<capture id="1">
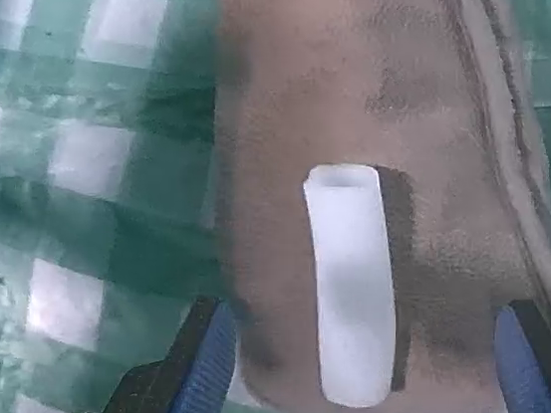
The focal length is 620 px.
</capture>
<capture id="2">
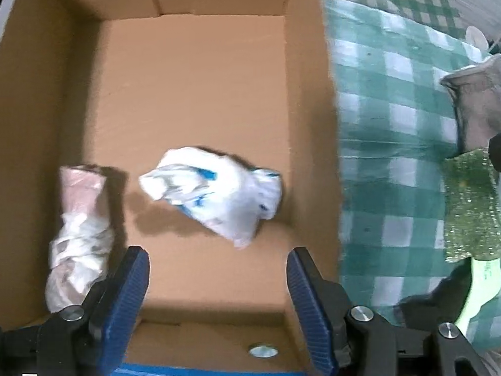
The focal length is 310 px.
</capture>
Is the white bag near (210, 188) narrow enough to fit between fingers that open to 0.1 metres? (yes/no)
yes

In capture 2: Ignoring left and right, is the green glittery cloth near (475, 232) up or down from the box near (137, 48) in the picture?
down

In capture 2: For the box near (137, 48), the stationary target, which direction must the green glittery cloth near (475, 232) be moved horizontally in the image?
left

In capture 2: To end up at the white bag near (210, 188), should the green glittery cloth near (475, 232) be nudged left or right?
left

